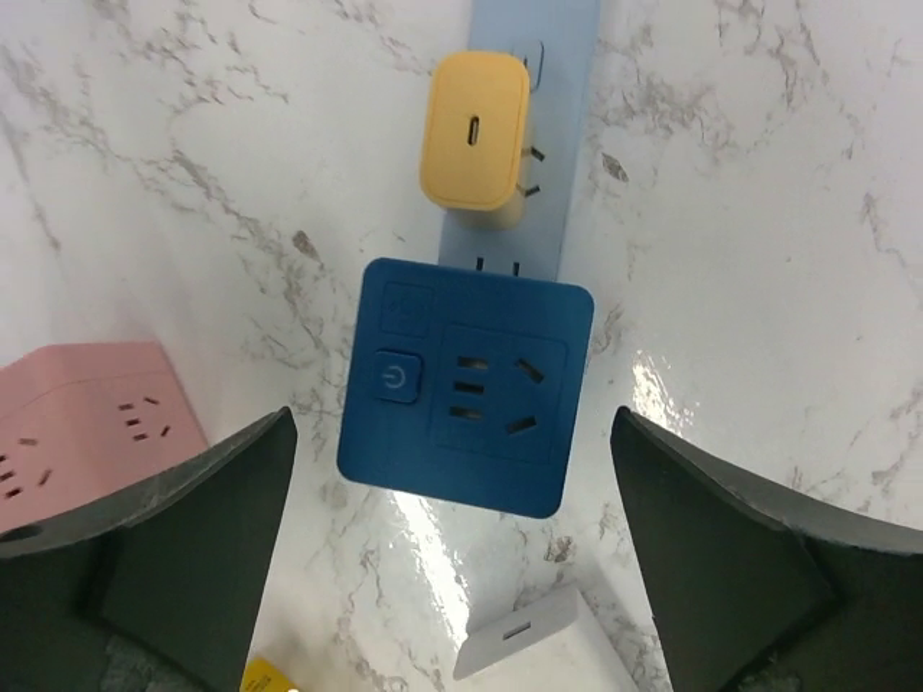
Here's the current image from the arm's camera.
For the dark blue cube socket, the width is 58 mm.
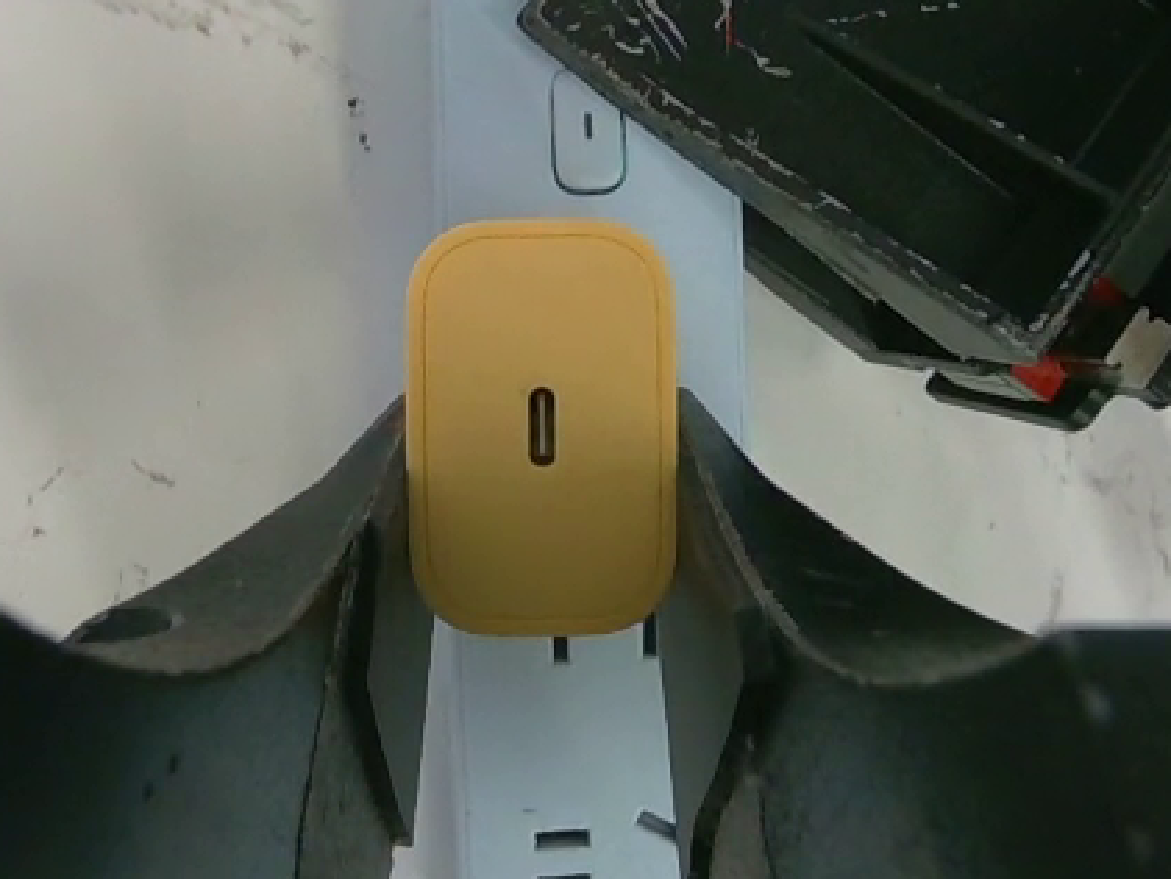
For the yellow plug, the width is 28 mm.
